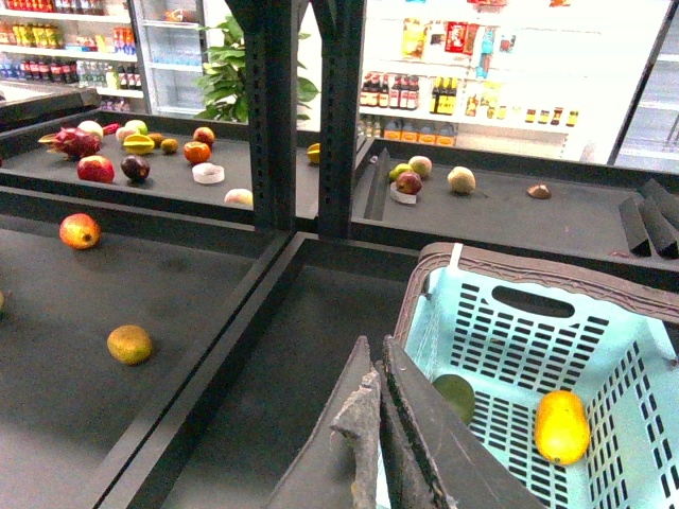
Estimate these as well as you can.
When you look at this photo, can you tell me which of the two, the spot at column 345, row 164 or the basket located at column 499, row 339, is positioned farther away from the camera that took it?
the spot at column 345, row 164
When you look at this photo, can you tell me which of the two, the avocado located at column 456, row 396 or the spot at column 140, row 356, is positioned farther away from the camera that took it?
the spot at column 140, row 356
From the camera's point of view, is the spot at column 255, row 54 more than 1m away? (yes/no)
no
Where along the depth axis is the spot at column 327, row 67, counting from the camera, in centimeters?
76.3cm
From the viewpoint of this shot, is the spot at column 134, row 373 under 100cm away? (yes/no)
yes
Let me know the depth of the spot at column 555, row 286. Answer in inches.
14.9in
